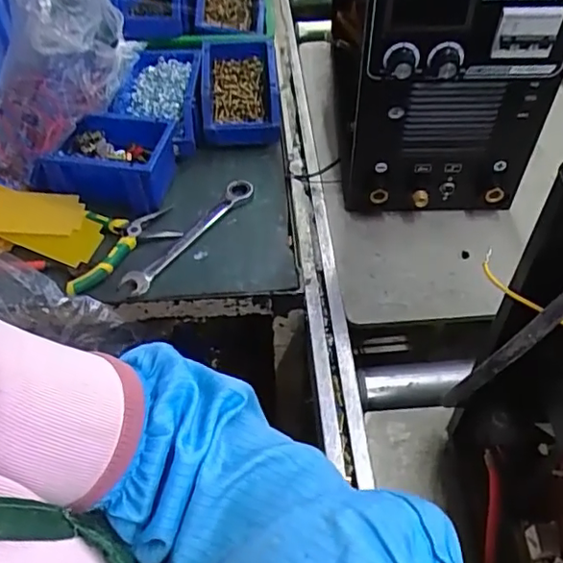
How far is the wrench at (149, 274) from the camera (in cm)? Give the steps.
Edges: (129, 289), (249, 181)
Physical size across the view ≈ 18.8 cm
Size in the image = √((249 − 129)² + (289 − 181)²) = 161 px
Focal length ≈ 560 px
Depth = focal length × physical size / size in the image = 560 × 18.8 / 161 = 65.4 cm
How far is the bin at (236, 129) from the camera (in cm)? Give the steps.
Edges: (242, 41), (242, 146)
Physical size across the view ≈ 14.5 cm
Size in the image = 146 − 41 = 105 px
Depth = focal length × physical size / size in the image = 560 × 14.5 / 105 = 77.3 cm
